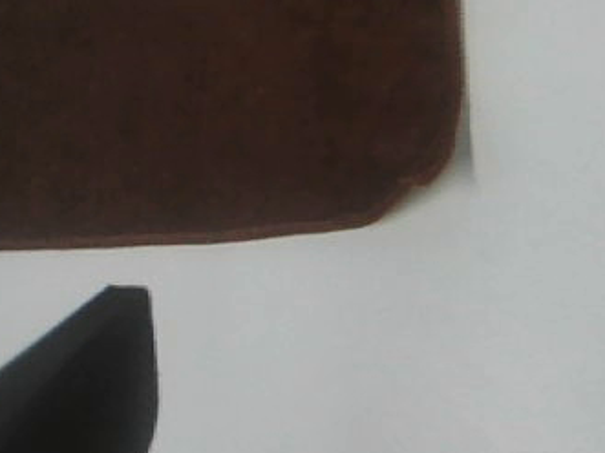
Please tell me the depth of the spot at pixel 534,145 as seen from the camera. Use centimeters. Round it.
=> 32 cm.
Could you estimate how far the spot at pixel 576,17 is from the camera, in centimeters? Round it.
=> 32 cm.
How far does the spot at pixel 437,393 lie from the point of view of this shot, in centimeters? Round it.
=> 33 cm.
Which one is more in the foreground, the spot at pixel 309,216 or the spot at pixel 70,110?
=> The spot at pixel 309,216.
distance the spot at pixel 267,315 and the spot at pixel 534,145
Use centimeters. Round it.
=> 12 cm.
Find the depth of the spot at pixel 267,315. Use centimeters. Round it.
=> 36 cm.
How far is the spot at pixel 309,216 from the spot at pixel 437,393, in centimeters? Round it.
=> 8 cm.
